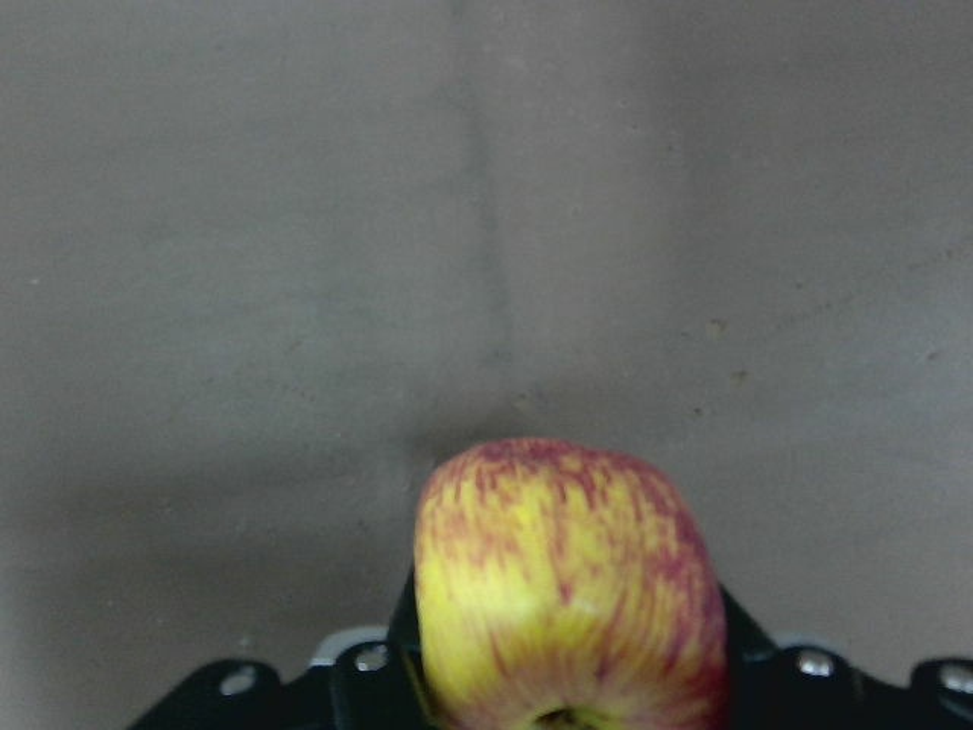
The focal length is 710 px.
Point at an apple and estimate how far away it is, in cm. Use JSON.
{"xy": [569, 601], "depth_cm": 10.7}
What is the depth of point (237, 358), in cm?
16.4
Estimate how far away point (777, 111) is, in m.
0.163
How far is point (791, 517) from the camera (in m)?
0.180
